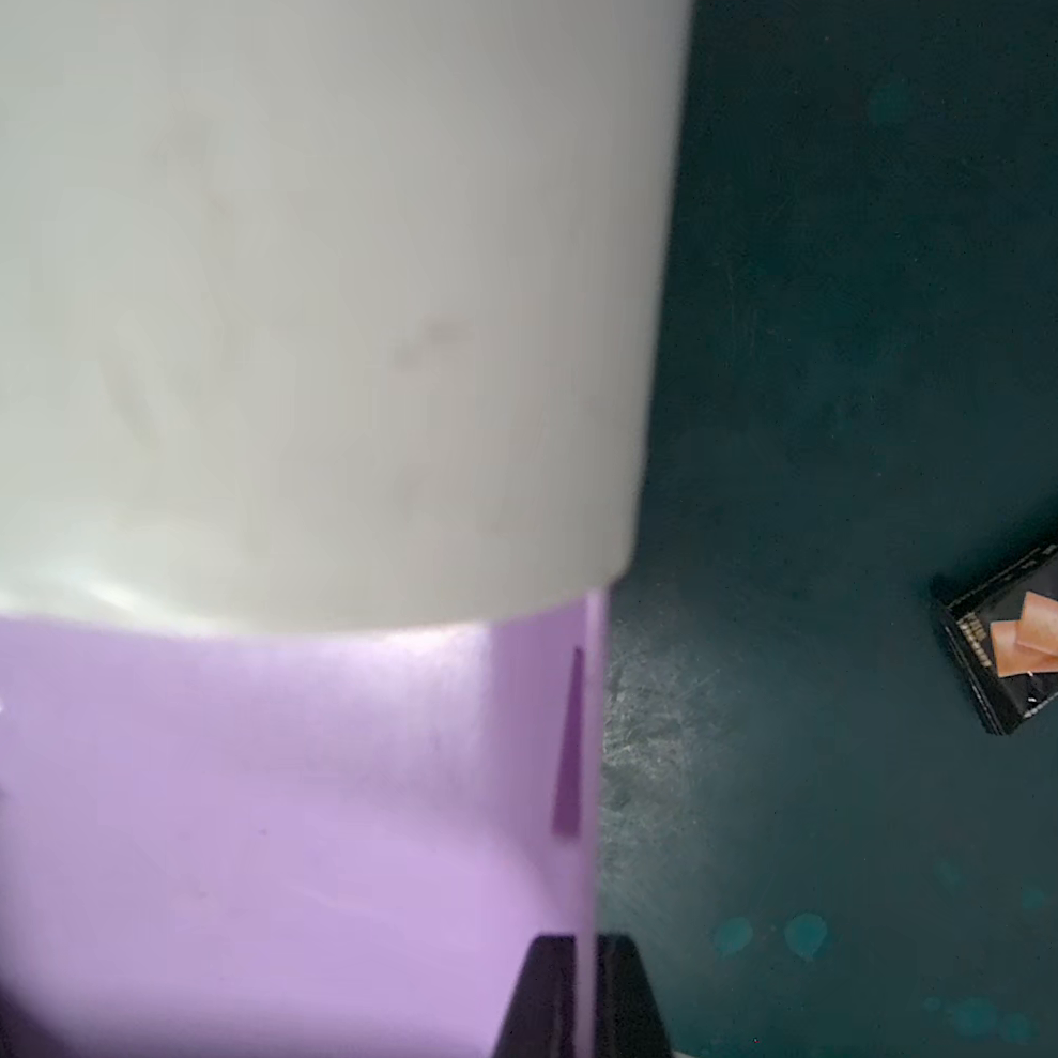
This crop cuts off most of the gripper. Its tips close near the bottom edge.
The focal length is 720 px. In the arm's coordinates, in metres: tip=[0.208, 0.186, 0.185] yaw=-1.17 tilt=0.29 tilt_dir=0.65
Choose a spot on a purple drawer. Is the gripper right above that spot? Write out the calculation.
Purple drawer: at (241, 797)
Spot straight below the gripper: (595, 639)
Error right in the image ~ -0.065 m
Error up in the image ~ 0.005 m, after correcting for the viewing angle (in raw pixels, the point is below the landing spot)
Image right, in the arm's axes = (cos(yaw), sin(yaw)) = (cos(-1.17), sin(-1.17)) = (0.390, -0.921)
Image up, in the arm's axes = (-sin(yaw), cos(yaw)) = (0.921, 0.390)
Move = error right * image right + error up * image up = -0.065 * (0.390, -0.921) + 0.005 * (0.921, 0.390) = (-0.021, 0.062) m
Target = tip + move = (0.208, 0.186) + (-0.021, 0.062) = (0.187, 0.248) m
Distance to move = sqrt((-0.021)**2 + 0.062**2) = 0.065 m
Lined up (within 0.02 m)? 0.065 >= 0.02, so no
